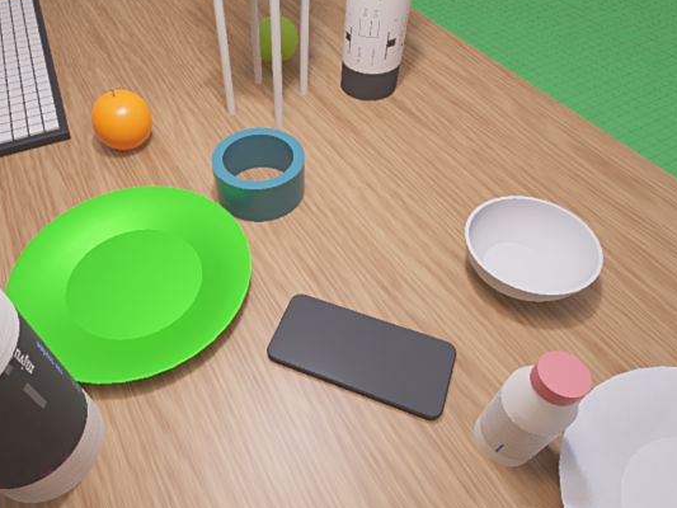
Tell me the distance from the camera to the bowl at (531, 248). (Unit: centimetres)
About 52.0 cm
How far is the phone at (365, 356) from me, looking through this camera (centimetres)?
About 42.6 cm
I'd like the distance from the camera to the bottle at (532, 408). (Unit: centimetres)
About 32.5 cm
